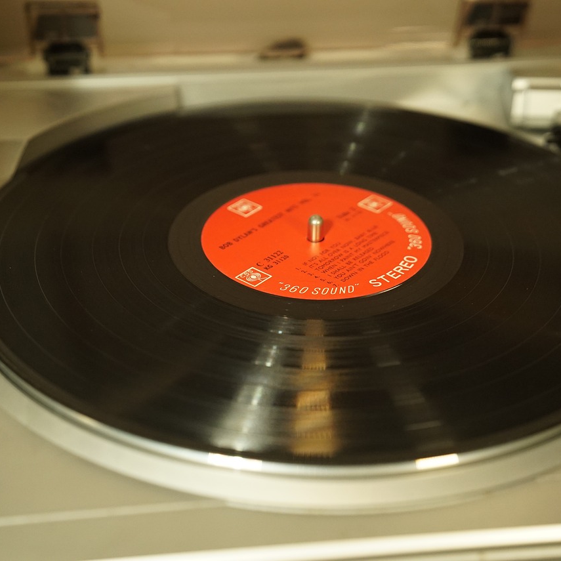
Give me the longest visible dimension of the red record label at (328, 262).
[1] 18 centimeters
[2] 3 centimeters
[3] 10 centimeters
[4] 6 centimeters
Answer: 3
What depth does the camera see the black vinyl record at (297, 360) at?
[1] 48 centimeters
[2] 26 centimeters
[3] 88 centimeters
[4] 160 centimeters
Answer: 1
